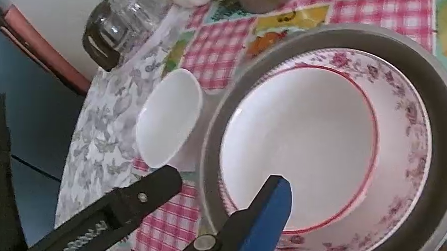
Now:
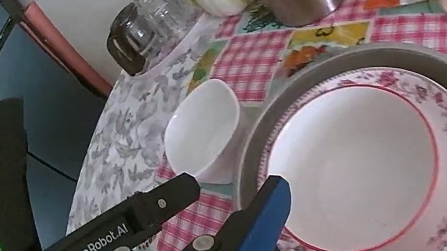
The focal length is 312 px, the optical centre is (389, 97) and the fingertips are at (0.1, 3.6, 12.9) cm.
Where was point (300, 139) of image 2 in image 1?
[253, 123]
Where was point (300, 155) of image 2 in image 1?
[254, 138]
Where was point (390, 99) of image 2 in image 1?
[336, 80]
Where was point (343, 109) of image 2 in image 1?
[293, 91]
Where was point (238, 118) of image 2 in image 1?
[200, 107]
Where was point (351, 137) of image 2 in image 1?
[302, 119]
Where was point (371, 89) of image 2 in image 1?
[320, 70]
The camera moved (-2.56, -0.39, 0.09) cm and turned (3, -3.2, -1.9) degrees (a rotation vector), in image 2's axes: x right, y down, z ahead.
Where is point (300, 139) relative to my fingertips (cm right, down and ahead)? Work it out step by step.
Same point in image 1: (253, 123)
Lens distortion: too large to triangulate
Estimated depth ≈ 21.7 cm
Right of the camera ≈ -6.4 cm
Down from the camera ≈ 3.1 cm
From the fingertips = (right, down, depth) − fingertips = (-6.4, 3.1, 21.7) − (0.1, 3.6, 12.9) = (-6.5, -0.5, 8.8) cm
Between the fingers? no
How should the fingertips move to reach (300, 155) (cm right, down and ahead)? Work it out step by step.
Same point in image 1: (254, 138)
Lens distortion: too large to triangulate
Estimated depth ≈ 21.6 cm
Right of the camera ≈ -6.4 cm
Down from the camera ≈ 4.2 cm
From the fingertips = (right, down, depth) − fingertips = (-6.4, 4.2, 21.6) − (0.1, 3.6, 12.9) = (-6.5, 0.6, 8.7) cm
Between the fingers? no
